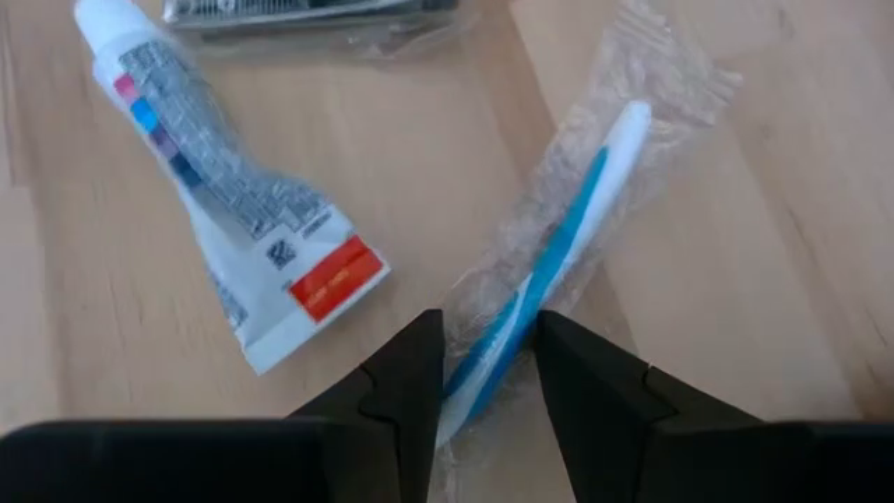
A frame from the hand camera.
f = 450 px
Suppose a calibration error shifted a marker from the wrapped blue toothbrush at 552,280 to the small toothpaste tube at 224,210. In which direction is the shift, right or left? left
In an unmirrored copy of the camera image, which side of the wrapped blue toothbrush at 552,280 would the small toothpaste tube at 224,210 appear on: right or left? left
